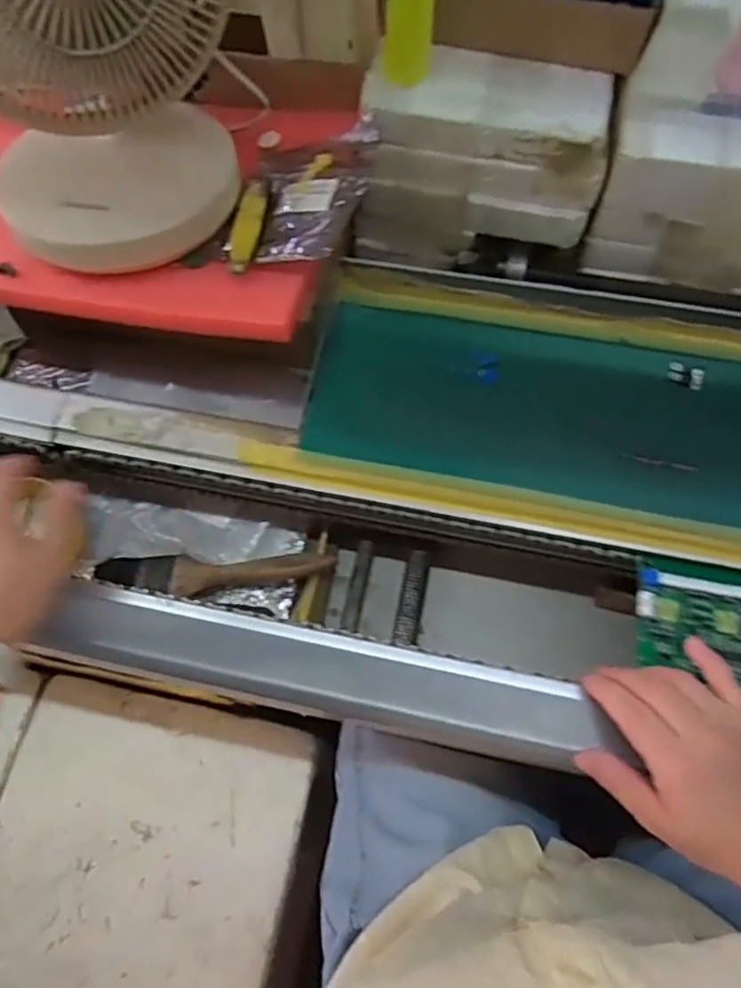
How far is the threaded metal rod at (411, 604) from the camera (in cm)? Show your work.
Endpoints: (421, 550), (403, 646)
Real size ≈ 7.9 cm
Size in the image = sqrt((421 - 403)^2 + (646 - 550)^2) = 98 px
Focal length ≈ 630 px
Distance = focal length * real size / size in the image = 630 * 7.9 / 98 = 50.8 cm
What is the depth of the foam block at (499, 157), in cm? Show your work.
Endpoints: (359, 106), (611, 106)
Real size ≈ 24.5 cm
Size in the image = 611 - 359 = 252 px
Distance = focal length * real size / size in the image = 630 * 24.5 / 252 = 61.2 cm
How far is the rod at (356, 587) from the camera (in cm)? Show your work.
Endpoints: (367, 541), (347, 632)
Real size ≈ 7.7 cm
Size in the image = sqrt((367 - 347)^2 + (632 - 541)^2) = 93 px
Distance = focal length * real size / size in the image = 630 * 7.7 / 93 = 52.2 cm
